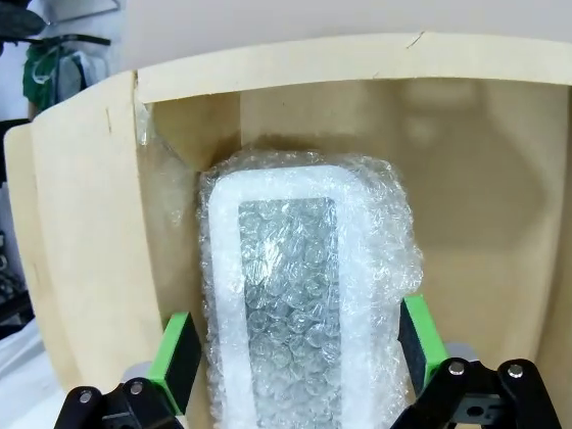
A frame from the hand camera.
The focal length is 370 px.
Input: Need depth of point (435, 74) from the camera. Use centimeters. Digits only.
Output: 9
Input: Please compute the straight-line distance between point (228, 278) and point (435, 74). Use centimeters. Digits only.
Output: 11
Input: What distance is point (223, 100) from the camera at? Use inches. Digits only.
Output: 7
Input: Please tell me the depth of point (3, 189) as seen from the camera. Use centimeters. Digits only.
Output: 162
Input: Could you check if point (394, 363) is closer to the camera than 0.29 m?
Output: Yes
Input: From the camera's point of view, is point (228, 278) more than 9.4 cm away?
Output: Yes
